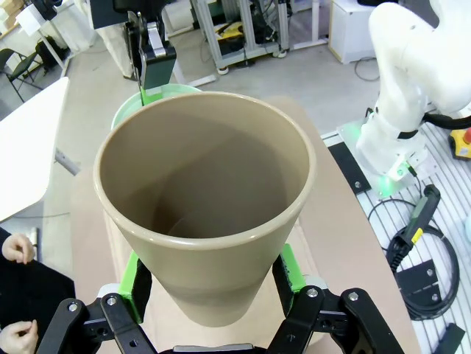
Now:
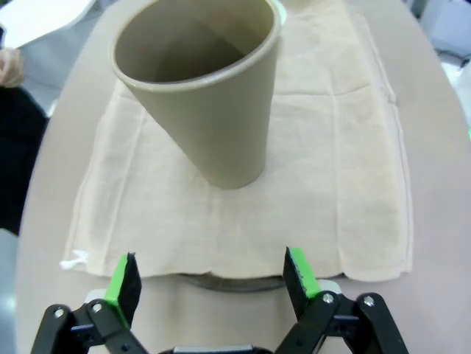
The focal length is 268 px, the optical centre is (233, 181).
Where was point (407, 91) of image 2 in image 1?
[308, 207]
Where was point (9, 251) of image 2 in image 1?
out of view
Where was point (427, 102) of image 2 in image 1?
[325, 208]
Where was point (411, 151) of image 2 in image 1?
[317, 254]
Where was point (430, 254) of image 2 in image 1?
hidden
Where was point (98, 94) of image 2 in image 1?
[103, 273]
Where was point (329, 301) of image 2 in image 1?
on the gripper
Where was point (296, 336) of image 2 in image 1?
on the gripper
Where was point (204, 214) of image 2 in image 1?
[205, 338]
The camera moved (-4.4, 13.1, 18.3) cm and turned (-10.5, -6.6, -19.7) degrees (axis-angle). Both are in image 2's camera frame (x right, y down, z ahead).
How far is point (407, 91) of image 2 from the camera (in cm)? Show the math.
In image 1: (308, 207)
Lens distortion: too large to triangulate
Depth ≈ 28.2 cm
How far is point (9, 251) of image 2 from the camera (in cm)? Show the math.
In image 1: out of view, so can't triangulate
Depth ≈ 117.6 cm
